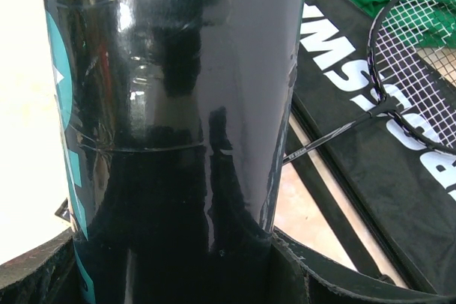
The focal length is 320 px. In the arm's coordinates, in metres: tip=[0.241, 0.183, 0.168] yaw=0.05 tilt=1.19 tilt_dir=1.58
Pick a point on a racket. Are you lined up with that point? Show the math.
Racket: at (436, 71)
Going straight down, the gripper lands at: (175, 222)
Offset right in the image ≈ 0.300 m
Offset up in the image ≈ 0.196 m
Image right, in the arm's axes = (cos(yaw), sin(yaw)) = (cos(0.05), sin(0.05)) = (0.999, 0.050)
Image up, in the arm's axes = (-sin(yaw), cos(yaw)) = (-0.050, 0.999)
Move = offset right * image right + offset up * image up = 0.300 * (0.999, 0.050) + 0.196 * (-0.050, 0.999) = (0.290, 0.211) m
Goal = tip + move = (0.241, 0.183) + (0.290, 0.211) = (0.531, 0.394) m
Length of the move = sqrt(0.290^2 + 0.211^2) = 0.359 m
Lined up (within 0.02 m)? 0.359 >= 0.02, so no
